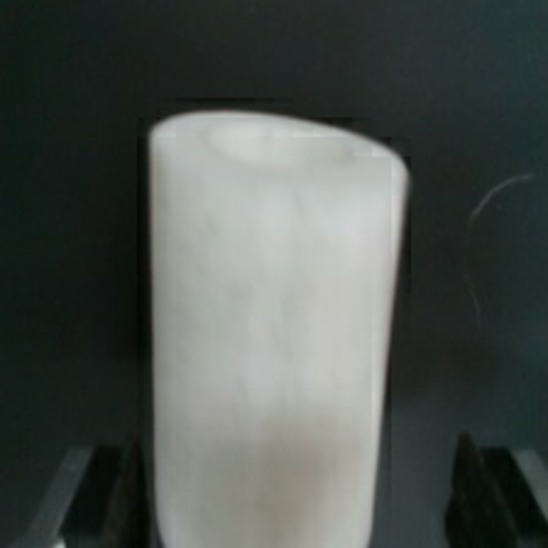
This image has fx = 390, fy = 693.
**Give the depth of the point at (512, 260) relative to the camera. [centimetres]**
The camera is 10.8 cm from the point at (512, 260).

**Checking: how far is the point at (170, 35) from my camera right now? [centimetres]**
Somewhere near 9.1 cm.

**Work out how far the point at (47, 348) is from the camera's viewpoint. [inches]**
About 3.9 in.

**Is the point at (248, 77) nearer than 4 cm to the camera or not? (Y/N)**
N

